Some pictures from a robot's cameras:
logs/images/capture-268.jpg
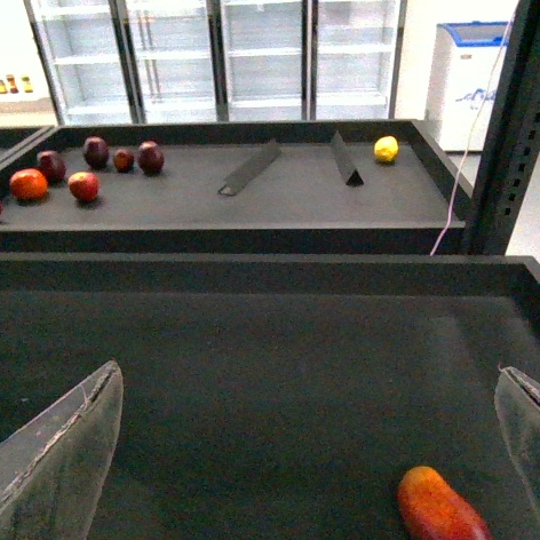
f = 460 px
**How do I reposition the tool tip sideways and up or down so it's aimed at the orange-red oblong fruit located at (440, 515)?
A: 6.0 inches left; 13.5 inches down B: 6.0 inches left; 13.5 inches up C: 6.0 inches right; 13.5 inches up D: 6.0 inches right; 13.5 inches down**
D

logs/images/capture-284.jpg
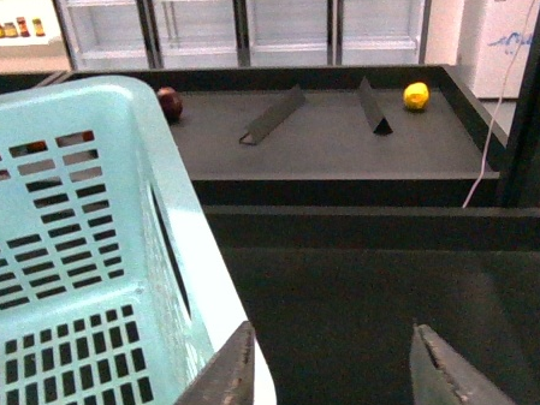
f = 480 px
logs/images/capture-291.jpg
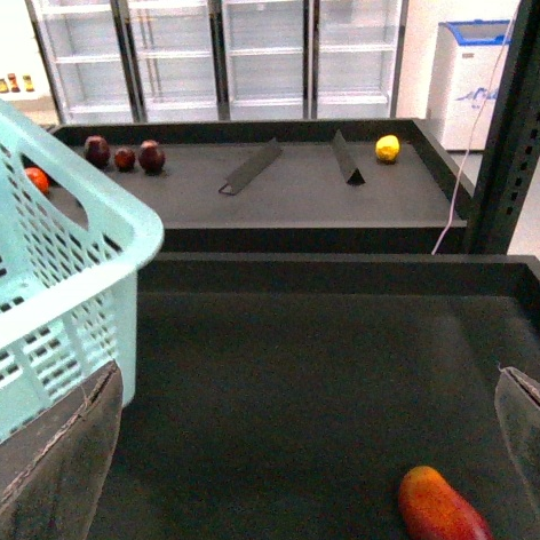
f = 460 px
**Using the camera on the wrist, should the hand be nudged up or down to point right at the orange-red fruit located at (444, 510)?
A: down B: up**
A

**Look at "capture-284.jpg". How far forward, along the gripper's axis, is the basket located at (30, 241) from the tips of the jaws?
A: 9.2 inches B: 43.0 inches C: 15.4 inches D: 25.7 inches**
A

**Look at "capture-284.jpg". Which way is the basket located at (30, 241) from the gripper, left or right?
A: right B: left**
B

